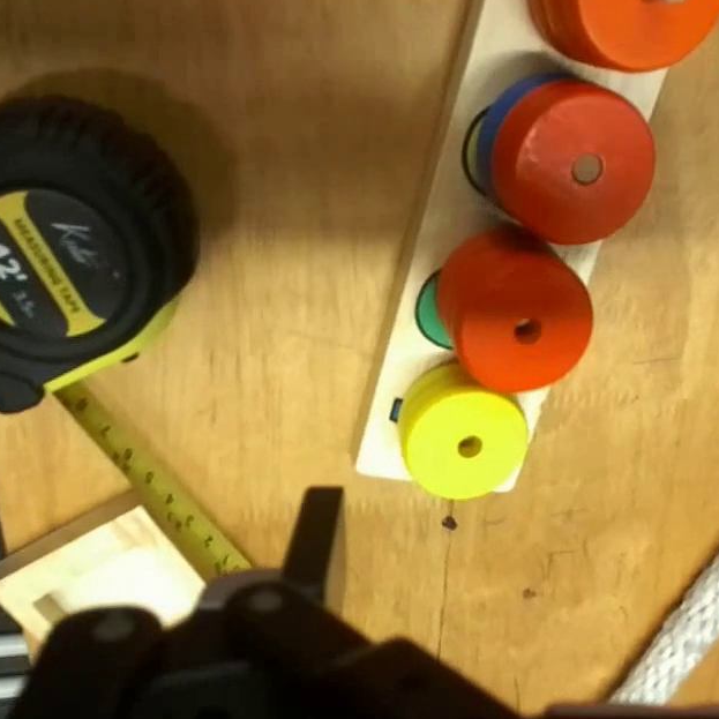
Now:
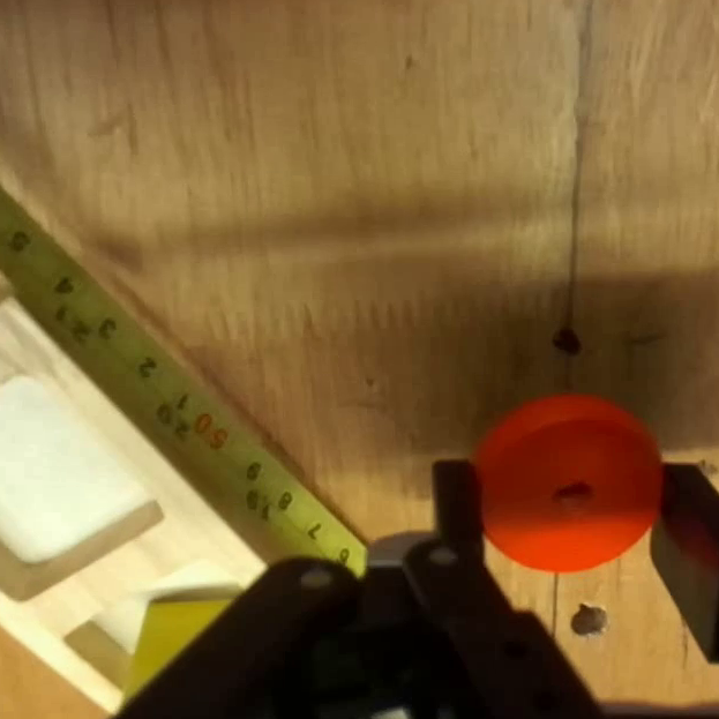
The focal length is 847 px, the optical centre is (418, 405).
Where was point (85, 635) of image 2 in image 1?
hidden
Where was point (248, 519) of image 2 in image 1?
hidden
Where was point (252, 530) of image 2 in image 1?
hidden
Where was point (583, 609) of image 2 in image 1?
hidden
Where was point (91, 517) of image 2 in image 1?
hidden
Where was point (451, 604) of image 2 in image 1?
on the gripper
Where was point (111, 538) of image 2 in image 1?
hidden
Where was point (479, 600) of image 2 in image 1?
on the gripper
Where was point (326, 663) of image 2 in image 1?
on the gripper
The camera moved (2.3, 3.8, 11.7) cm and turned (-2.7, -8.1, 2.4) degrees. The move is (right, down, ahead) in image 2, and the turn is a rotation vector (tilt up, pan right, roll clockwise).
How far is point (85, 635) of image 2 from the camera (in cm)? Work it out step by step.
In image 1: hidden, so can't triangulate
Depth ~ 18.5 cm
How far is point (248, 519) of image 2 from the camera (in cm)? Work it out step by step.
In image 1: hidden, so can't triangulate
Depth ~ 17.0 cm
